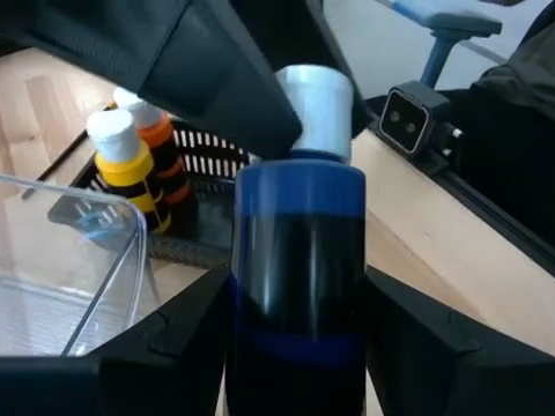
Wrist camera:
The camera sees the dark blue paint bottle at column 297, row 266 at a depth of 8cm.
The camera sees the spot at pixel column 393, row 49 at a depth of 208cm.
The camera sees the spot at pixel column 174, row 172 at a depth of 28cm.
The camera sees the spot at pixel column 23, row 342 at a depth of 23cm.
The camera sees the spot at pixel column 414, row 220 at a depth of 29cm.
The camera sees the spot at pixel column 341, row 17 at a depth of 234cm.
